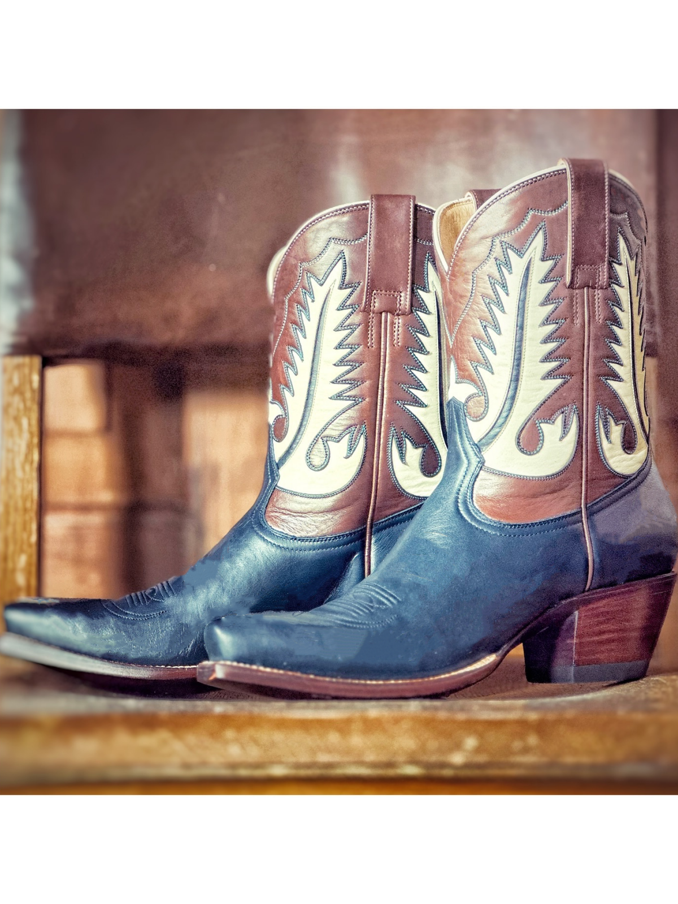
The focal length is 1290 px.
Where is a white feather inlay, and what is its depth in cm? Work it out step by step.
Position in the image: (521, 369)
Endpoints: (519, 476), (539, 228)
Apparent size = √((539 − 519)² + (476 − 228)²) = 249 px
Actual size ≈ 13.7 cm
Distance from the camera = focal length × actual size / apparent size = 1290 × 13.7 / 249 = 71.0 cm
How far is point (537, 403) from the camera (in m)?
0.710
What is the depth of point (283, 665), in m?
0.639
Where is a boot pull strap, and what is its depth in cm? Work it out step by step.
Position in the image: (587, 224)
Endpoints: (587, 160), (589, 287)
Apparent size = √((589 − 587)² + (287 − 160)²) = 127 px
Actual size ≈ 6.9 cm
Distance from the camera = focal length × actual size / apparent size = 1290 × 6.9 / 127 = 70.1 cm
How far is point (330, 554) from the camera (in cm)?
77.4
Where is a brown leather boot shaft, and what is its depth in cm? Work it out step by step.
Position in the image: (550, 337)
Endpoints: (550, 169), (550, 516)
Apparent size = 516 − 169 = 347 px
Actual size ≈ 19.1 cm
Distance from the camera = focal length × actual size / apparent size = 1290 × 19.1 / 347 = 71.0 cm
